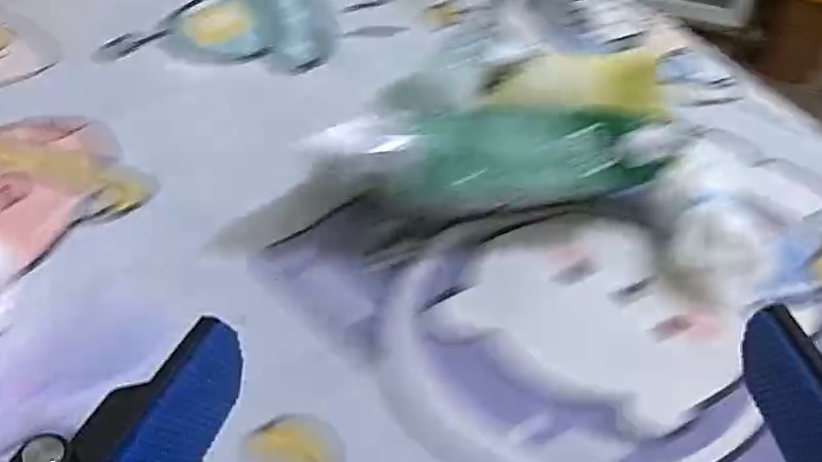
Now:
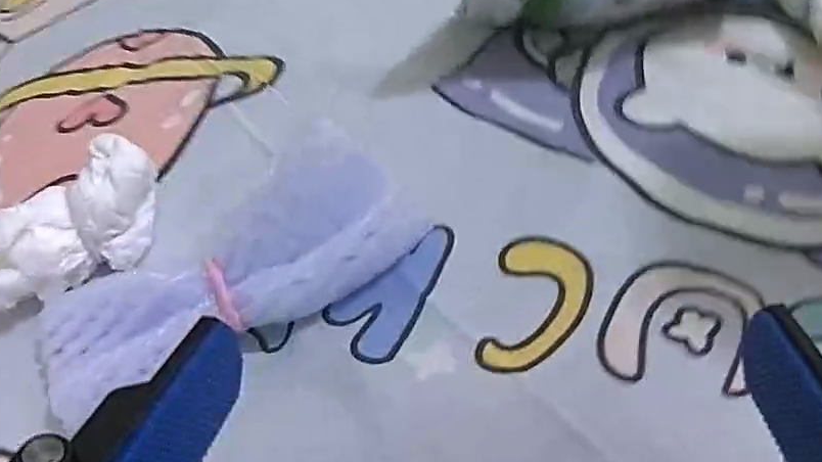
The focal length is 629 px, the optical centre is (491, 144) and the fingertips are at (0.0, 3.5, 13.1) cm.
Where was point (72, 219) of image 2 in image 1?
out of view
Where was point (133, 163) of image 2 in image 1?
out of view
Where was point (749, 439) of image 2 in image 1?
out of view
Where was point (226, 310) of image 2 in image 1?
[23, 413]
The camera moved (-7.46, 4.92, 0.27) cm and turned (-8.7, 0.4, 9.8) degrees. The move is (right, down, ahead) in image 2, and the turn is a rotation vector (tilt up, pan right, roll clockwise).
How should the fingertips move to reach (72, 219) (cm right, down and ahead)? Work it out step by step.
Same point in image 1: out of view, so can't triangulate
Depth by eye ≈ 19.9 cm
Right of the camera ≈ -15.9 cm
Down from the camera ≈ 2.9 cm
Offset = (right, down, depth) - fingertips = (-15.9, 2.9, 19.9) - (0.0, 3.5, 13.1) = (-15.9, -0.6, 6.8) cm
Between the fingers? no
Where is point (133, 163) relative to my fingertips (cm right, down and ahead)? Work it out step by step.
Same point in image 1: out of view, so can't triangulate
Depth by eye ≈ 21.2 cm
Right of the camera ≈ -13.7 cm
Down from the camera ≈ 0.7 cm
Offset = (right, down, depth) - fingertips = (-13.7, 0.7, 21.2) - (0.0, 3.5, 13.1) = (-13.7, -2.8, 8.1) cm
Between the fingers? no
